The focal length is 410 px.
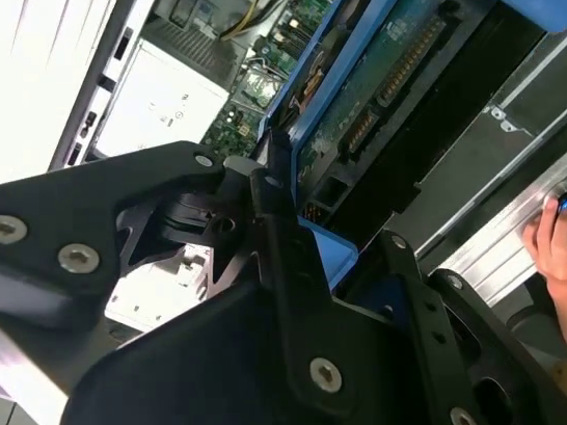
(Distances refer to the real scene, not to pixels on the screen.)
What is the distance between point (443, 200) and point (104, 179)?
1.277 feet

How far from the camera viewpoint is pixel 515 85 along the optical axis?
0.331m

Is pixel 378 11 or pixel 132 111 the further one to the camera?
pixel 132 111

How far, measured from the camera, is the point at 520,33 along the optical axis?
0.097 meters

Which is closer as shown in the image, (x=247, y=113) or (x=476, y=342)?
(x=476, y=342)

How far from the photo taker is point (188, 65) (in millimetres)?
324

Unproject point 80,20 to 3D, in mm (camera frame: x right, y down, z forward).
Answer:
(-230, -217, 455)

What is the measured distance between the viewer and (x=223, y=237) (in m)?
0.111

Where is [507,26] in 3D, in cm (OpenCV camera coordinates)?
(5.4, -4.5, 9.7)

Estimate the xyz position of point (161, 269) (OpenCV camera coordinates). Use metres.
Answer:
(-0.190, 0.089, 0.647)

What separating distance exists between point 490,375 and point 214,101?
29.1 cm

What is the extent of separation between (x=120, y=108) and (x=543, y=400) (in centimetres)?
34.2

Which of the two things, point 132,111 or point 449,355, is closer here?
point 449,355

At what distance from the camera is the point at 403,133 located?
0.373ft

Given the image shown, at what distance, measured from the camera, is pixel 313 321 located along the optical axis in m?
0.073

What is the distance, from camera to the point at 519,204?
572 millimetres

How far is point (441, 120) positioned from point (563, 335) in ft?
2.839

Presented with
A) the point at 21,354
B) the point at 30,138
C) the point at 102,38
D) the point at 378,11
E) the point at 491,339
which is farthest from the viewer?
the point at 30,138

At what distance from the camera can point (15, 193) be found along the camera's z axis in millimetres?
72

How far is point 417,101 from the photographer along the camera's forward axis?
0.109 metres

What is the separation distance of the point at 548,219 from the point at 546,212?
0.033ft

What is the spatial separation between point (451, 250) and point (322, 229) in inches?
12.42

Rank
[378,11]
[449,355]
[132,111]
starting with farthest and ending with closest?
[132,111] > [378,11] > [449,355]
